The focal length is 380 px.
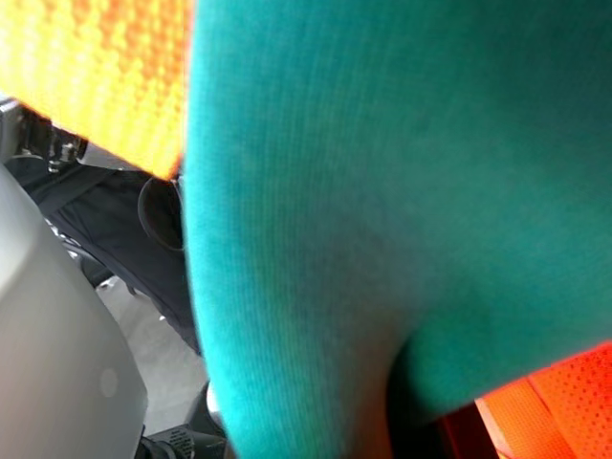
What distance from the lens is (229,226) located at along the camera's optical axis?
0.047 meters

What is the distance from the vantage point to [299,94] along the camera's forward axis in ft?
0.143

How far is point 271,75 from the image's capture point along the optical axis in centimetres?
4.2

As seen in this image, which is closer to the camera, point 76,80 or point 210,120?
point 210,120

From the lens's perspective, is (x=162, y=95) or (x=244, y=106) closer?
(x=244, y=106)

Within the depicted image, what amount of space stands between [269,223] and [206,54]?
2.1cm

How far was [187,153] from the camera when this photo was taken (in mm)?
46

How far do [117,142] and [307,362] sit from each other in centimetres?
5.4

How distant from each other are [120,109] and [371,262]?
0.172 feet

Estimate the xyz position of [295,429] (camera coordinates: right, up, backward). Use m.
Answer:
(-0.001, -0.028, -0.052)

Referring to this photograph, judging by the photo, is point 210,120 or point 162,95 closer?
point 210,120

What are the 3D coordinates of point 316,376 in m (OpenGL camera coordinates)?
(0.002, -0.020, -0.052)

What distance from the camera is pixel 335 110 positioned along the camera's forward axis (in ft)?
0.148

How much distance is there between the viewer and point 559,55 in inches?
1.83

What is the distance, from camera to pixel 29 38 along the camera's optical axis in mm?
62

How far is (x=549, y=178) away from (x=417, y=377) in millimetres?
36

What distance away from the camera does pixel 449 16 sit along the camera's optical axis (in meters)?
0.044

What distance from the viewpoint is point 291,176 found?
4.6 cm

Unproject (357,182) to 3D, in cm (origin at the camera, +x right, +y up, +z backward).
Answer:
(0.7, 0.6, -4.9)

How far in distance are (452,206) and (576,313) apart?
0.026m
